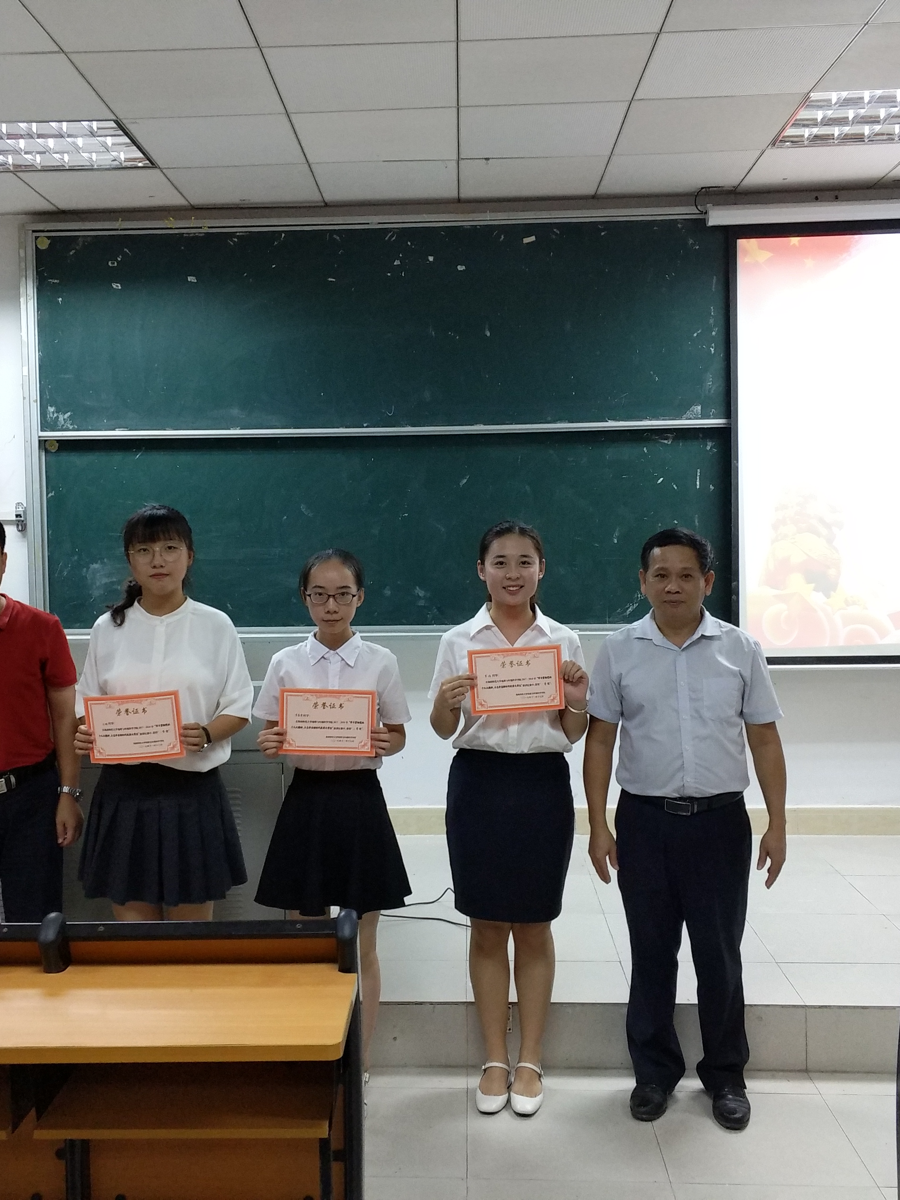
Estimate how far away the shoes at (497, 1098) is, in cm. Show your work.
Endpoints: (496, 1060), (490, 1115)
Real size ≈ 15.9 cm
Apparent size = sqrt((496 - 490)^2 + (1115 - 1060)^2) = 55 px
Focal length ≈ 1160 px
Depth = focal length * real size / apparent size = 1160 * 15.9 / 55 = 335.3 cm
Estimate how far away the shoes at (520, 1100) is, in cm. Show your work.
Endpoints: (532, 1063), (523, 1117)
Real size ≈ 15.7 cm
Apparent size = sqrt((532 - 523)^2 + (1117 - 1063)^2) = 55 px
Depth = focal length * real size / apparent size = 1160 * 15.7 / 55 = 331.1 cm
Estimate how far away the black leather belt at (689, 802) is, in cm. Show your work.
Endpoints: (623, 795), (743, 796)
Real size ≈ 33.2 cm
Apparent size = sqrt((743 - 623)^2 + (796 - 795)^2) = 120 px
Depth = focal length * real size / apparent size = 1160 * 33.2 / 120 = 320.9 cm
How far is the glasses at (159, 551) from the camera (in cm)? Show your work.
Endpoints: (129, 554), (187, 551)
Real size ≈ 16.6 cm
Apparent size = sqrt((187 - 129)^2 + (554 - 551)^2) = 58 px
Depth = focal length * real size / apparent size = 1160 * 16.6 / 58 = 332.0 cm
